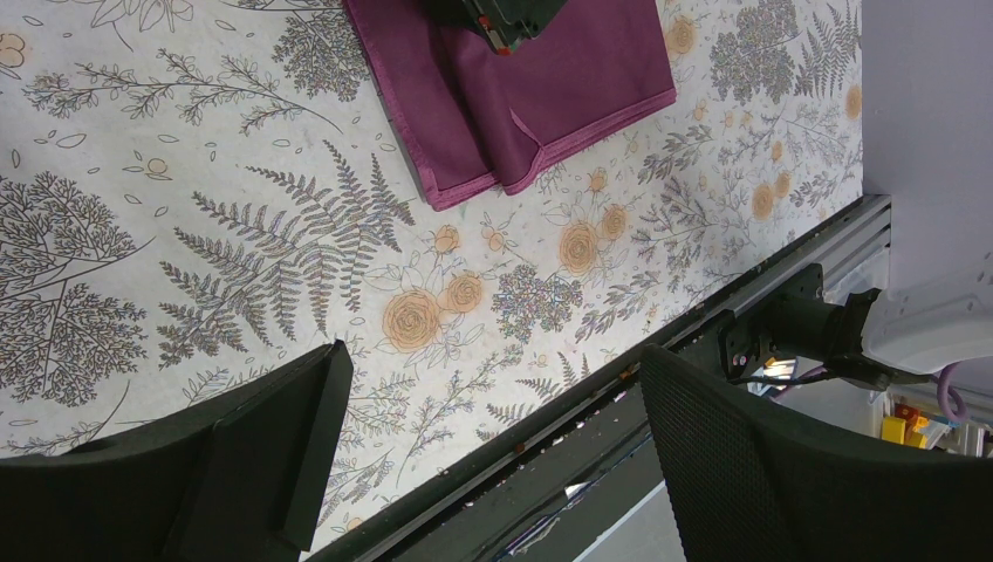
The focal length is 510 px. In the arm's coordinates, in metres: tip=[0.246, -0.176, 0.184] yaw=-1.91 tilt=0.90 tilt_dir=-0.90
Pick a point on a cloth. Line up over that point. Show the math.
Cloth: at (522, 108)
Going straight down, the gripper lands at: (328, 281)
Gap right in the image ≈ 0.135 m
Gap up in the image ≈ 0.110 m
Image right, in the arm's axes = (cos(yaw), sin(yaw)) = (cos(-1.91), sin(-1.91)) = (-0.333, -0.943)
Image up, in the arm's axes = (-sin(yaw), cos(yaw)) = (0.943, -0.333)
Move = gap right × image right + gap up × image up = 0.135 × (-0.333, -0.943) + 0.110 × (0.943, -0.333) = (0.059, -0.164) m
New position = tip + move = (0.246, -0.176) + (0.059, -0.164) = (0.305, -0.340) m
Length of the move = √(0.059² + (-0.164)²) = 0.174 m
Lined up to begin with (within 0.02 m)? 0.174 ≥ 0.02, so no
